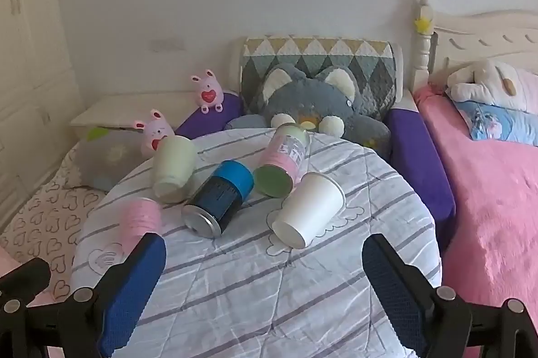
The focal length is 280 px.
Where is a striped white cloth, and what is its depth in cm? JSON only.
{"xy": [257, 338], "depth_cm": 25.7}
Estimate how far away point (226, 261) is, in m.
0.349
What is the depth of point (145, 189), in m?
0.480
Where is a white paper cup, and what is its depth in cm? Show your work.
Position in the image: (317, 199)
Edge pixels: (279, 239), (334, 180)
Apparent span = √((334 - 279)² + (239 - 180)²) = 81 px
True span ≈ 10.5 cm
Depth = focal length × true span / apparent span = 280 × 10.5 / 81 = 36.3 cm
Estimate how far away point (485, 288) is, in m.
0.397
